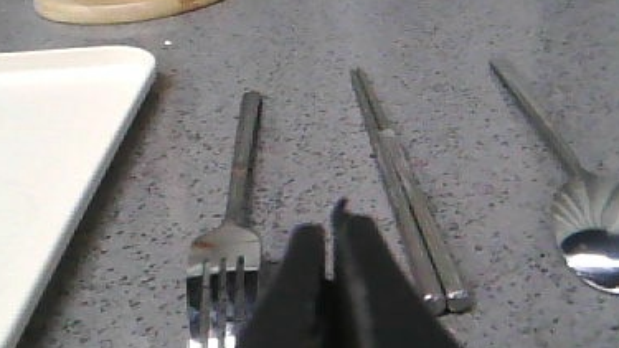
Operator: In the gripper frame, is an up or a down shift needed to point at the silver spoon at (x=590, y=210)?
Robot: down
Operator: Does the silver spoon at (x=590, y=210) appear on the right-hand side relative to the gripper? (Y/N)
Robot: Y
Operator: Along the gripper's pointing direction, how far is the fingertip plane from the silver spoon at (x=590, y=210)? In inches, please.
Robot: 5.9 inches
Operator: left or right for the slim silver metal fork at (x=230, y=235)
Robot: left
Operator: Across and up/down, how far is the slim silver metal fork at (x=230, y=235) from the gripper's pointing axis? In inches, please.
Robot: 1.4 inches left, 3.2 inches down
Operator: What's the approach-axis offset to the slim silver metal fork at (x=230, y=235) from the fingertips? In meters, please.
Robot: 0.139 meters
